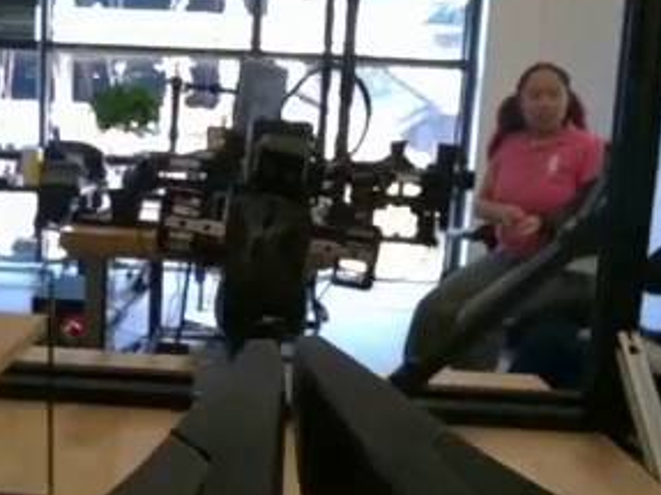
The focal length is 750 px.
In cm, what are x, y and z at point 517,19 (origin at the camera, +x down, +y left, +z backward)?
(-133.0, -106.0, -454.1)

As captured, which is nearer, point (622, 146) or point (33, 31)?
point (622, 146)

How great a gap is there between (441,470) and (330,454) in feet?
0.054

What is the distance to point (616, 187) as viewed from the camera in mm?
794

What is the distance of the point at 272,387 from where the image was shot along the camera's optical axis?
0.283ft

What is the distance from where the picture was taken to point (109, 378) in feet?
2.643

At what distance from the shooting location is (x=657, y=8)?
2.559 ft

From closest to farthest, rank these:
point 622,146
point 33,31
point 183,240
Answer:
point 183,240
point 622,146
point 33,31

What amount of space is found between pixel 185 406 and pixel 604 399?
1.432 ft

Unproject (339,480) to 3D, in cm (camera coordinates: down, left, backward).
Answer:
(2.4, -0.1, -7.9)

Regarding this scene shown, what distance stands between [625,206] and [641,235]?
0.034 metres

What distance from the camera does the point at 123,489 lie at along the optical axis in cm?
6.1

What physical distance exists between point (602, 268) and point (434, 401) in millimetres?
219

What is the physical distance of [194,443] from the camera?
0.231 feet

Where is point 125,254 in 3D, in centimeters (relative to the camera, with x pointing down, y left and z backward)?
(2.0, 58.4, -205.5)

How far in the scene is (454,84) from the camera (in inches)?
183.80

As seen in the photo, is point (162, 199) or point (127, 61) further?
point (127, 61)

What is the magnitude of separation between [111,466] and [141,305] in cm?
247.5

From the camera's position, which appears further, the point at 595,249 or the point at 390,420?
the point at 595,249

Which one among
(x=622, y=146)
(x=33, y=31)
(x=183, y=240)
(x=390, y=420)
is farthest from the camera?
(x=33, y=31)

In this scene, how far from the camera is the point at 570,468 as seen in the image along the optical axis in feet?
2.384

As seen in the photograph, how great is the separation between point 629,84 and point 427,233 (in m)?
1.611

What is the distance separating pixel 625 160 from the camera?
0.791 metres
